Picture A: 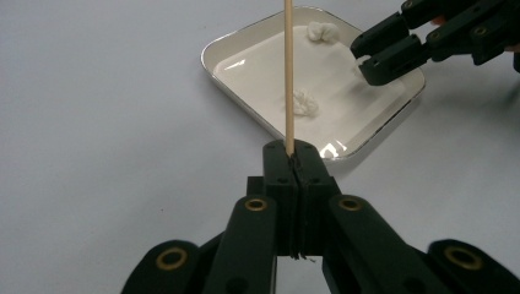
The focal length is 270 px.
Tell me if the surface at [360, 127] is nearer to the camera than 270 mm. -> Yes.
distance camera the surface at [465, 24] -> 157 mm.
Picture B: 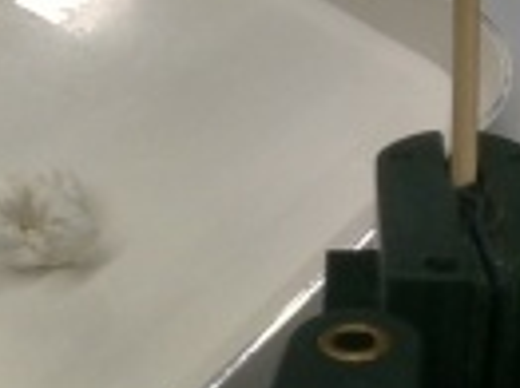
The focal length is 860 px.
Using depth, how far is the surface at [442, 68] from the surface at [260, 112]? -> 49 mm.
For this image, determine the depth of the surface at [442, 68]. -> 220 mm.
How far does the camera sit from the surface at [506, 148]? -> 103 mm.
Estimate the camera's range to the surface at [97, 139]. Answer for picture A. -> 185 mm.
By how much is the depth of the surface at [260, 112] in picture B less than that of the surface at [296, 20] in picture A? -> 63 mm.
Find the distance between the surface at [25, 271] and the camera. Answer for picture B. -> 186 mm.
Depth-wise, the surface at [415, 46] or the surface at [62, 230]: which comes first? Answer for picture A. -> The surface at [62, 230].
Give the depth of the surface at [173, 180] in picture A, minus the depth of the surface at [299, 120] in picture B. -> -39 mm.
